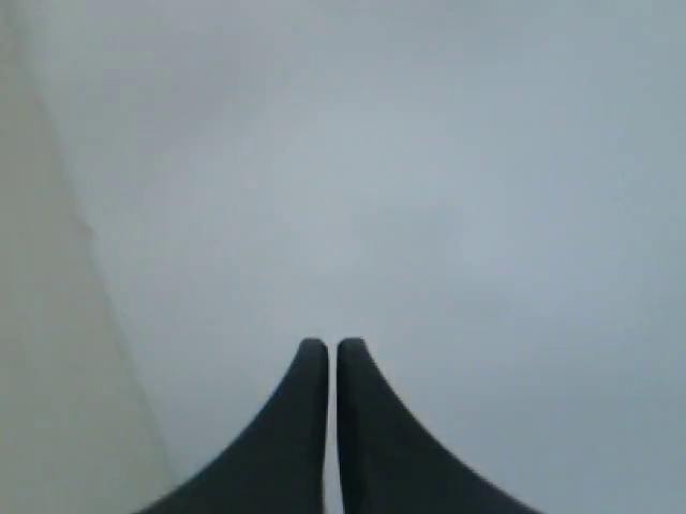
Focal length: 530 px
how far away is the surface at (101, 25) from the surface at (68, 238)
Answer in centimetres. Answer in JSON.
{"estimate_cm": 18.8}

So is the surface at (180, 464) further from the camera than 30 centimetres, would you say? Answer in JSON.
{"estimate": true}

What is the distance between the camera and the surface at (68, 238)? Answer in centimetres. Answer in JSON.
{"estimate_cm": 48.1}

Using depth, how far is the surface at (180, 464) from the surface at (594, 206)? Answer in centimetres. Answer in JSON.
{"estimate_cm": 48.1}

Checking: how far is the surface at (445, 50) from my camera right now? Answer in centimetres. Answer in JSON.
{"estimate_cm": 40.9}

Please tell me the depth of the surface at (366, 379) as seen from the camera. Answer in centimetres. Answer in JSON.
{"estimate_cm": 9.7}

Please estimate how far the surface at (445, 50) lies from the surface at (563, 151). Answer in centimetres. Answer in JSON.
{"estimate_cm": 12.4}

